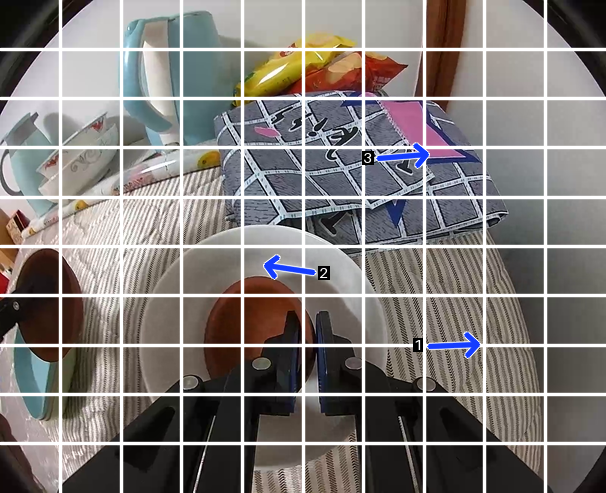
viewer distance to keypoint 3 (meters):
0.189
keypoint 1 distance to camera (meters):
0.140
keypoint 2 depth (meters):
0.134
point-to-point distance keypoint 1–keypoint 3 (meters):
0.177
